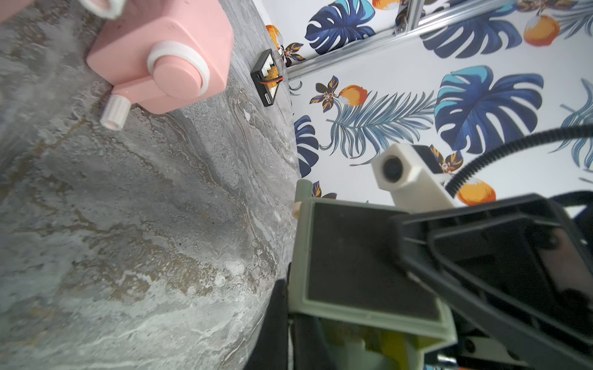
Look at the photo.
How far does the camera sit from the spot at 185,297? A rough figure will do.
17 centimetres.
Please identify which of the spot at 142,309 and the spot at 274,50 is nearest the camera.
The spot at 142,309.
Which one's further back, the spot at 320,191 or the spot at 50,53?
The spot at 320,191.
